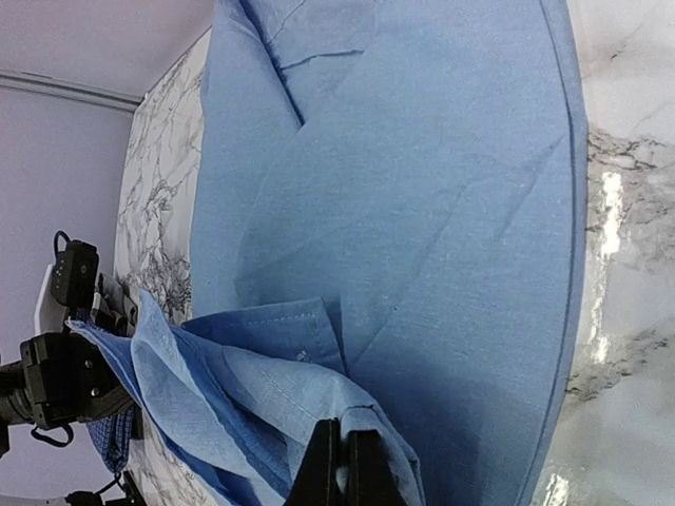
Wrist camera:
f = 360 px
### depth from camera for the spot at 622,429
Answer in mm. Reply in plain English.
The spot at 622,429 sits 79 millimetres from the camera.

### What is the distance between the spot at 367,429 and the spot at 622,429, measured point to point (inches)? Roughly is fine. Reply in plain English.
The Euclidean distance from the spot at 367,429 to the spot at 622,429 measures 3 inches.

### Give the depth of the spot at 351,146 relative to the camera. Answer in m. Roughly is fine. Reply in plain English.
The range from the camera to the spot at 351,146 is 0.16 metres.

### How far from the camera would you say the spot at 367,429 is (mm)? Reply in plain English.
The spot at 367,429 lies at roughly 84 millimetres from the camera.

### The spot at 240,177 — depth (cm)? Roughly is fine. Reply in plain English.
The spot at 240,177 has a depth from the camera of 22 centimetres.

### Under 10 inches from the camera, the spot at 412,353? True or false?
True.

